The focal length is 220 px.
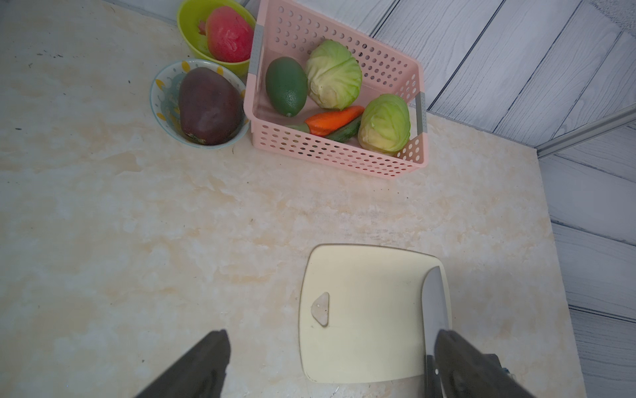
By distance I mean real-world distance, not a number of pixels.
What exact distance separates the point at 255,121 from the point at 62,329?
0.301 meters

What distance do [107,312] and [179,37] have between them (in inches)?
14.87

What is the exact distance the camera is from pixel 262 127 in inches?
11.65

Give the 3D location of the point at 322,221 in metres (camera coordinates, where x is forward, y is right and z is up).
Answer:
(0.370, 0.001, -0.027)

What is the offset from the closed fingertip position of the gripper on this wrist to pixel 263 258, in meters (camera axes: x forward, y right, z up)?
(0.230, -0.086, -0.024)

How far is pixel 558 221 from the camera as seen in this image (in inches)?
24.50

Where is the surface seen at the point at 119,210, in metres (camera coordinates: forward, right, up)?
(0.277, -0.253, -0.006)

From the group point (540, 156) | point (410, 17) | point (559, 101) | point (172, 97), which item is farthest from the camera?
point (540, 156)

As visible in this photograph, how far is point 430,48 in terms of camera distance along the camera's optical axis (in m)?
0.422

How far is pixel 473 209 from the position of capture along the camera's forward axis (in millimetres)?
508

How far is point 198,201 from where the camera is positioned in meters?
0.311

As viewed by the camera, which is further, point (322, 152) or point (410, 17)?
point (410, 17)

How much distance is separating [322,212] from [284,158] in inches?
4.17

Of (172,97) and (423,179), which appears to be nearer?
(172,97)

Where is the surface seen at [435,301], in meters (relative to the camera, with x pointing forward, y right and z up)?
(0.417, 0.212, -0.170)

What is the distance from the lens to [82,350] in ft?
0.788

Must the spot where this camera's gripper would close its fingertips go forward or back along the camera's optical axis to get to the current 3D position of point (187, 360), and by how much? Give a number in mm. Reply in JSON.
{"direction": "back", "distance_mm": 22}

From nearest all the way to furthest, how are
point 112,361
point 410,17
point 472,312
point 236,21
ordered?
point 112,361 < point 236,21 < point 410,17 < point 472,312

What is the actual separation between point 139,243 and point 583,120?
3.321ft

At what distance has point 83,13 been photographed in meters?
0.312

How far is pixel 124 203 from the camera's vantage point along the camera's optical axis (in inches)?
11.04

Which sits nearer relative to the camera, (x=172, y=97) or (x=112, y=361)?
(x=112, y=361)

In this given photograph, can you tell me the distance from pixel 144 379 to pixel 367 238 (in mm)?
342

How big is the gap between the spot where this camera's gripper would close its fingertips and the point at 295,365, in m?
0.270

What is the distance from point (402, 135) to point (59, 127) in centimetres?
47.0

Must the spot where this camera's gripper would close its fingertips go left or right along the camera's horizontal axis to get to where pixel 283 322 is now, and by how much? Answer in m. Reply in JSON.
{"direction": "left", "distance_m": 0.056}

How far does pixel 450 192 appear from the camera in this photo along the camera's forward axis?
493 millimetres
